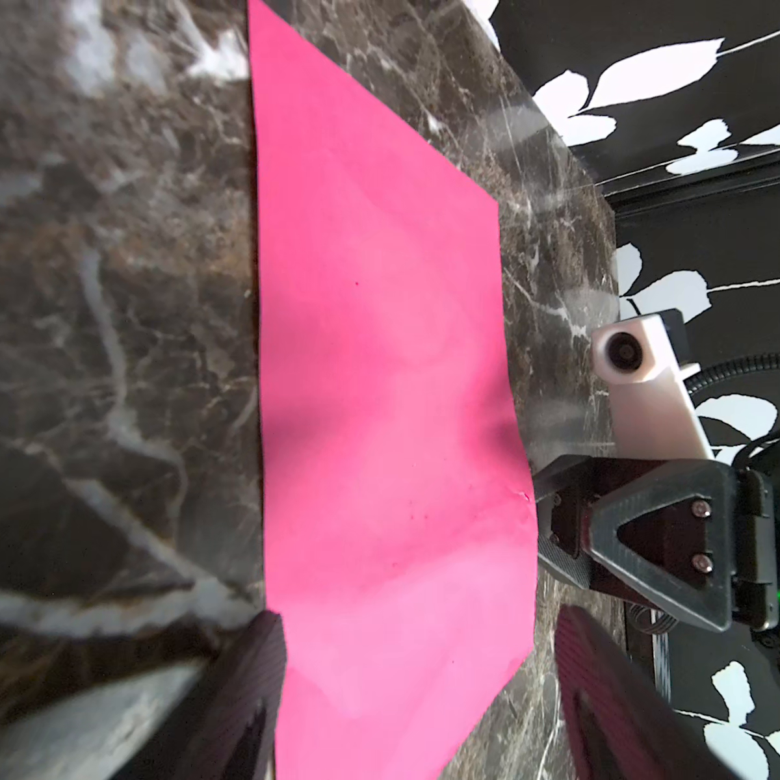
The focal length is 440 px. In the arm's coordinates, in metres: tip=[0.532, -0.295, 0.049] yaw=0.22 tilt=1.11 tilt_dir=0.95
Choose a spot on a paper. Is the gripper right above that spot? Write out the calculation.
Paper: pixel (400, 518)
Going straight down, the gripper lands at: (322, 603)
Error right in the image ≈ 0.032 m
Error up in the image ≈ 0.016 m
Image right, in the arm's axes = (cos(yaw), sin(yaw)) = (cos(0.22), sin(0.22)) = (0.976, 0.218)
Image up, in the arm's axes = (-sin(yaw), cos(yaw)) = (-0.218, 0.976)
Move = error right × image right + error up × image up = 0.032 × (0.976, 0.218) + 0.016 × (-0.218, 0.976) = (0.028, 0.023) m
New position = tip + move = (0.532, -0.295) + (0.028, 0.023) = (0.560, -0.272) m
Length of the move = √(0.028² + 0.023²) = 0.036 m
Lined up (within 0.02 m)? 0.036 ≥ 0.02, so no
